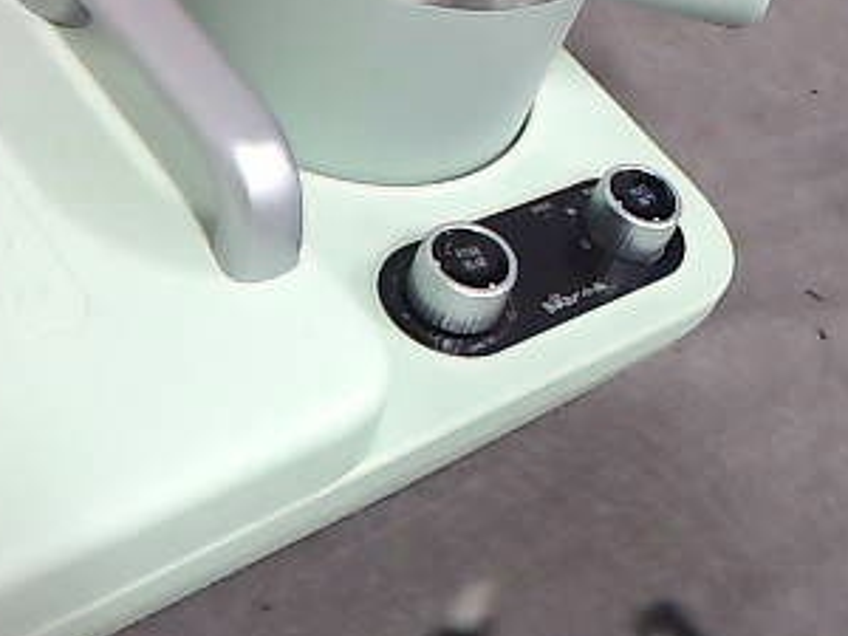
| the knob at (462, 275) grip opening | 1.2 inches |
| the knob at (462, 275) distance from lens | 16.2 inches |
